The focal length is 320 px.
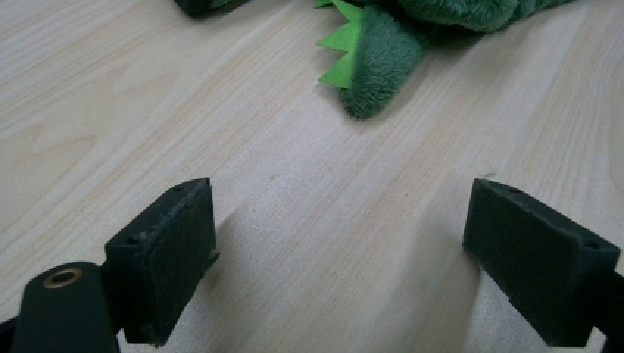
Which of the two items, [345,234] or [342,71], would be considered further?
[342,71]

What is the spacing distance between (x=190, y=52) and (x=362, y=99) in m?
0.082

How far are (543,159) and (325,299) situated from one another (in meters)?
0.095

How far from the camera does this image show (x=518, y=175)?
114mm

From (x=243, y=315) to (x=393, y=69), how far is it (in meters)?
0.102

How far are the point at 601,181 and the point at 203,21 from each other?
179 millimetres

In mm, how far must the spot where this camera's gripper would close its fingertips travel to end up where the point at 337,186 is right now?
3

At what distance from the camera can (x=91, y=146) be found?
0.394 feet

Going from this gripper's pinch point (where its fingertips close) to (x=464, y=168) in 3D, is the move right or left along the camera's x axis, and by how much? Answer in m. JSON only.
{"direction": "right", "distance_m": 0.045}

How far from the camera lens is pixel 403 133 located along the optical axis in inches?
4.84

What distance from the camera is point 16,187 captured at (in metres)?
0.112

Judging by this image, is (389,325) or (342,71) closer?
(389,325)

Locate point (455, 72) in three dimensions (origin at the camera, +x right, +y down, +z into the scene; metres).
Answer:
(0.063, -0.045, 0.138)

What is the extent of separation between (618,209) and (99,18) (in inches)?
9.12

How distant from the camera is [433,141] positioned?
12.1 cm

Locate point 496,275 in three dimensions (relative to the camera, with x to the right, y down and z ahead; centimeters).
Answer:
(4.4, 2.4, 7.5)

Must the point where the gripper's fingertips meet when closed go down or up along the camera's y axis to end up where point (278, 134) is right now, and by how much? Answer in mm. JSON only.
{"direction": "up", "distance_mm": 23}

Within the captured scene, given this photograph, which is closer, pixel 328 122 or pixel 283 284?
pixel 283 284

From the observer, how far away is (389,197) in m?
0.110

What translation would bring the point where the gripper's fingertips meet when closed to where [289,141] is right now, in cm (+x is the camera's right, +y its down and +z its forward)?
(-1.9, -2.0, 0.9)

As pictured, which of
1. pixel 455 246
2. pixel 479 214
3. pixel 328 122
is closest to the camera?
pixel 479 214

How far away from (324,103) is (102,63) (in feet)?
0.332

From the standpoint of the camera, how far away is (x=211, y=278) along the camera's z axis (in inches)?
3.83

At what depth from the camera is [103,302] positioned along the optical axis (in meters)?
0.051

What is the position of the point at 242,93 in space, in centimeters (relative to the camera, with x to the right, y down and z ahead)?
(-2.8, -3.4, 13.2)

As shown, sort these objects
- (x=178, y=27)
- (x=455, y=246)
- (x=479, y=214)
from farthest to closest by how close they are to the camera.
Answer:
1. (x=178, y=27)
2. (x=455, y=246)
3. (x=479, y=214)

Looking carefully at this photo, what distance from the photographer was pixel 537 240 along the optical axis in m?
0.062
